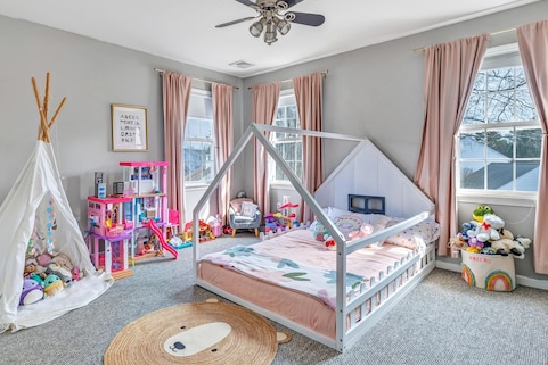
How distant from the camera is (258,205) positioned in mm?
5094

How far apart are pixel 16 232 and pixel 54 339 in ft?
2.99

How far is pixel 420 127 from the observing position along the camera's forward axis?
3.64 metres

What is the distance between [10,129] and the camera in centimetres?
302

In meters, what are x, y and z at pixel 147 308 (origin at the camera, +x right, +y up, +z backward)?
(-1.01, -1.00, -2.55)

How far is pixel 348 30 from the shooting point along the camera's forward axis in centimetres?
354

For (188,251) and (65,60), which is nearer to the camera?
(65,60)

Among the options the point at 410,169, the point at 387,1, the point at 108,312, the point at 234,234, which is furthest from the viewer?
the point at 234,234

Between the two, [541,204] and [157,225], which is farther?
[157,225]

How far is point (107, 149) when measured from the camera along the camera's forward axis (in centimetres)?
377

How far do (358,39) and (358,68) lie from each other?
0.37 meters

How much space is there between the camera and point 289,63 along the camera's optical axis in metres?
4.70

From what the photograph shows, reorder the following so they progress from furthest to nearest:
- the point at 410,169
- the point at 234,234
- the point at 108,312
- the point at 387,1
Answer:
the point at 234,234, the point at 410,169, the point at 387,1, the point at 108,312

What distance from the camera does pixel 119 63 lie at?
150 inches

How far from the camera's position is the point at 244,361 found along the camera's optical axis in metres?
1.92

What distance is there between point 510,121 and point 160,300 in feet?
11.8

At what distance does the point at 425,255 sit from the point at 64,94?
4.10 metres

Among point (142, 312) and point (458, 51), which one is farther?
point (458, 51)

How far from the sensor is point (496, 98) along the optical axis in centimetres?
332

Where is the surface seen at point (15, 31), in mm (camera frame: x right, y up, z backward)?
(-2523, 1477, -2984)

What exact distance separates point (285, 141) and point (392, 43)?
194 cm

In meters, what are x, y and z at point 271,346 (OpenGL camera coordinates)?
(-0.02, -1.02, -2.07)

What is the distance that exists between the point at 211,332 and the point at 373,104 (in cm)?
310
